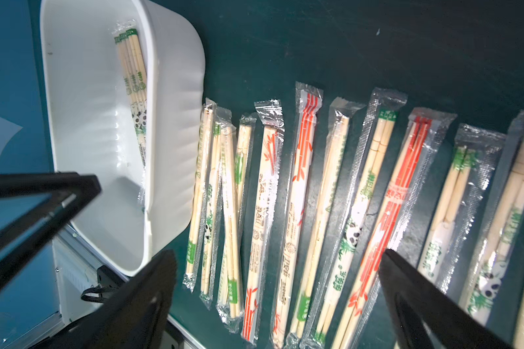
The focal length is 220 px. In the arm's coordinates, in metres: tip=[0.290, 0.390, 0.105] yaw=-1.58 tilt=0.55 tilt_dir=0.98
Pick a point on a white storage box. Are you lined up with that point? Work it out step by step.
White storage box: at (87, 1)
Spot straight below the gripper: (325, 195)
Error right in the picture: about -0.224 m
Error up in the picture: about 0.153 m
Picture right, in the arm's axes = (cos(yaw), sin(yaw)) = (cos(-1.58), sin(-1.58)) = (-0.009, -1.000)
Picture up, in the arm's axes = (-sin(yaw), cos(yaw)) = (1.000, -0.009)
Move = error right * picture right + error up * picture up = -0.224 * (-0.009, -1.000) + 0.153 * (1.000, -0.009) = (0.155, 0.223) m
New position = tip + move = (0.290, 0.390) + (0.155, 0.223) = (0.445, 0.613) m
Distance to move = sqrt(0.155^2 + 0.223^2) = 0.272 m
Lined up (within 0.02 m)? 0.272 >= 0.02, so no
